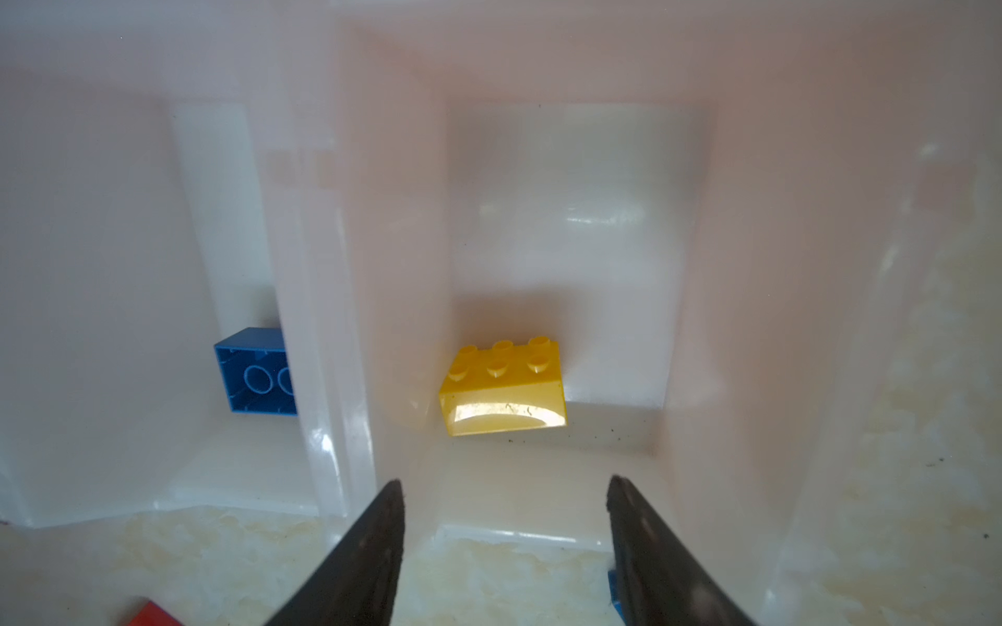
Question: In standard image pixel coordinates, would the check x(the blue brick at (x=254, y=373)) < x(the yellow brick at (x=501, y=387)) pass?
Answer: yes

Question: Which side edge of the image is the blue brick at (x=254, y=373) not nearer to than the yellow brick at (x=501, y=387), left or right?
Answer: right

